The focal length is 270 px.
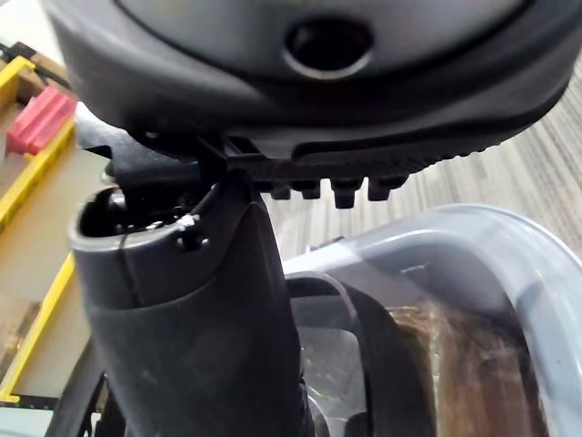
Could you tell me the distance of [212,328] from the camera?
6.5 centimetres

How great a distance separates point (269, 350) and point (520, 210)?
633 mm

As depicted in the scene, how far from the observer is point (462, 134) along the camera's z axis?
0.212ft

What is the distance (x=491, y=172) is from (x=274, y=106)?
0.68 m

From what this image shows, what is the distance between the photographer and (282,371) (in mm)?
84

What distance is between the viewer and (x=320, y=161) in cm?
7.9

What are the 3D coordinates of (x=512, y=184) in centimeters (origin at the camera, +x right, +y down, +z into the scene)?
(43.5, -7.9, 55.2)

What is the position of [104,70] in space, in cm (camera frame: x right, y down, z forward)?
(-3.5, -2.8, 5.0)

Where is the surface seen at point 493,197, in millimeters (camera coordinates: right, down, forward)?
(408, -54, 570)

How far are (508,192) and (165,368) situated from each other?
67.7 centimetres

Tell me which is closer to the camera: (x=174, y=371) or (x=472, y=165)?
(x=174, y=371)

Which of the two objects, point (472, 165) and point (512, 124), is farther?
point (472, 165)

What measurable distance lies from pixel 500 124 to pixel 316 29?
48 mm

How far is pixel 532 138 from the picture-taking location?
0.55 metres

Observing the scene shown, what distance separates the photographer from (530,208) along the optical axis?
0.52 metres

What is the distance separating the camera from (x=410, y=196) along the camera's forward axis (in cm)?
70.7

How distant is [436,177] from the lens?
67.1cm

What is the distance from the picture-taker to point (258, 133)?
6.3 centimetres

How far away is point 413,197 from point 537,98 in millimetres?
688

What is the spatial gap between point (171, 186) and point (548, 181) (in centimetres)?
67.5

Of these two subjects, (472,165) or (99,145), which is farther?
(472,165)
